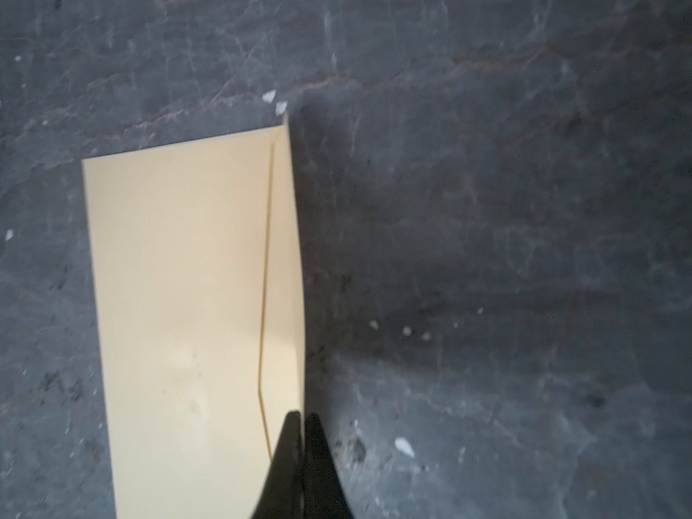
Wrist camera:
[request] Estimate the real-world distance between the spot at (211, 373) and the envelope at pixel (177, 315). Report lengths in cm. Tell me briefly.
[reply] approx 3.2 centimetres
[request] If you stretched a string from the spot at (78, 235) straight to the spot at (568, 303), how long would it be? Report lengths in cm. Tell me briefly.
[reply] Approximately 22.6 centimetres.
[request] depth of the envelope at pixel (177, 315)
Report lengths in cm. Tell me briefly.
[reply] Close to 13.2 centimetres.
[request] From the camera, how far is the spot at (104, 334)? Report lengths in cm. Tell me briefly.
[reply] I'd estimate 13.7 centimetres.
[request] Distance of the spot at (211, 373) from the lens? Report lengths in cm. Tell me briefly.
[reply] It's roughly 13.2 centimetres from the lens.
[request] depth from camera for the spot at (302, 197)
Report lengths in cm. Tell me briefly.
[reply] 12.5 centimetres.
